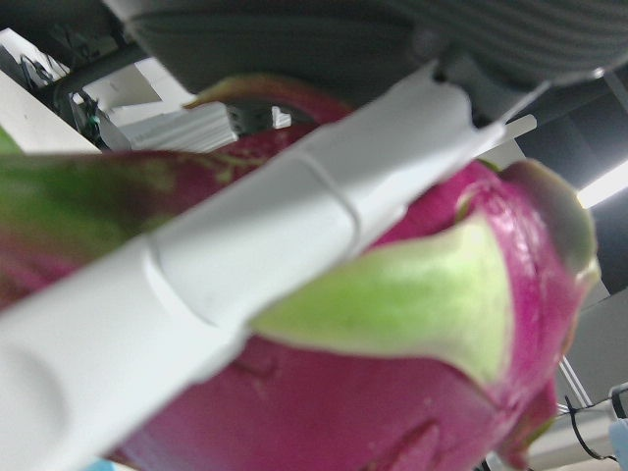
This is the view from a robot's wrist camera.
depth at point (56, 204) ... 7.6 cm
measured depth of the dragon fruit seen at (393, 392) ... 7.9 cm
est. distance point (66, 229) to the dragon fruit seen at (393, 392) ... 6.2 cm
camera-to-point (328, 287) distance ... 6.9 cm
